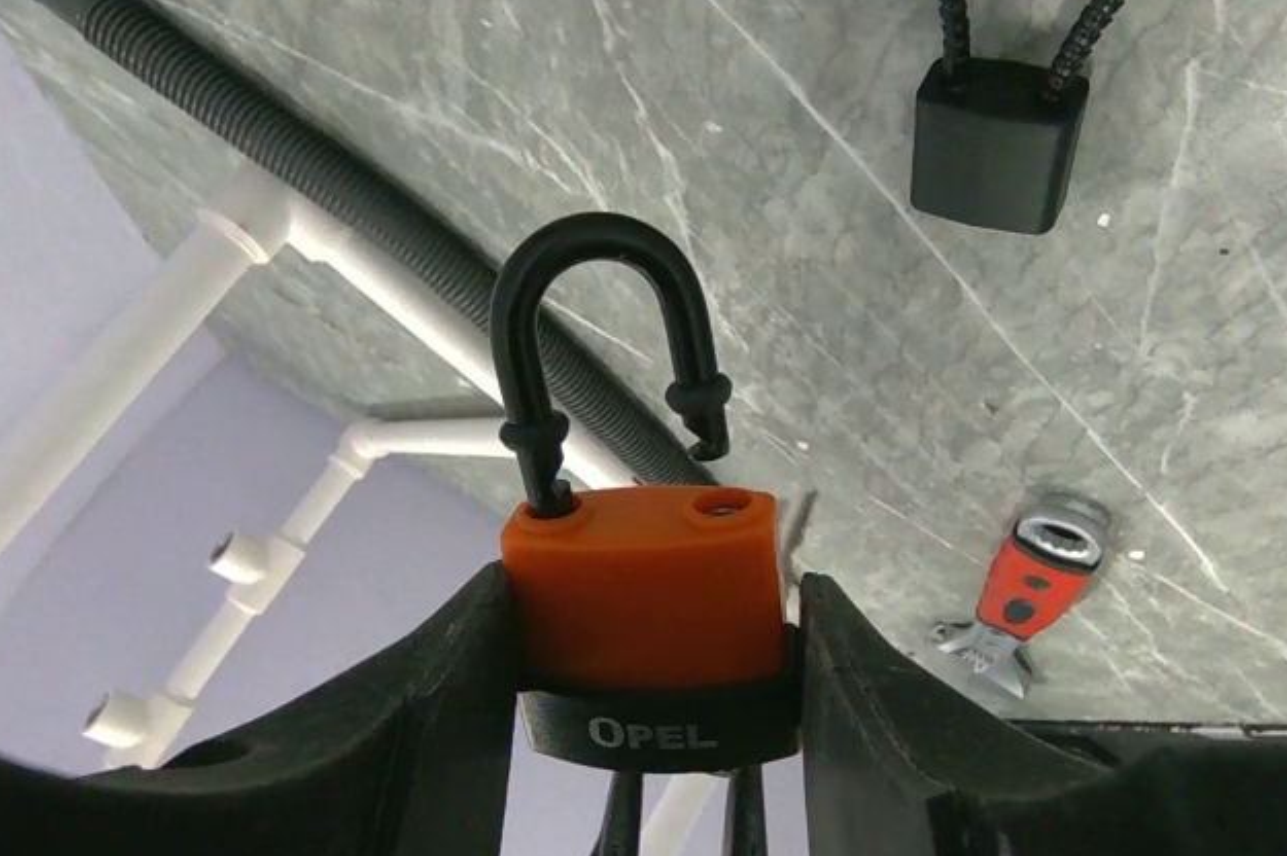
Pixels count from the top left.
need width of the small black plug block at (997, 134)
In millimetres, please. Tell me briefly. It's about 33 millimeters across.
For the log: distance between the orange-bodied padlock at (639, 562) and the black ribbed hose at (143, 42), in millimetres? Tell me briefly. Straight line: 350 millimeters.
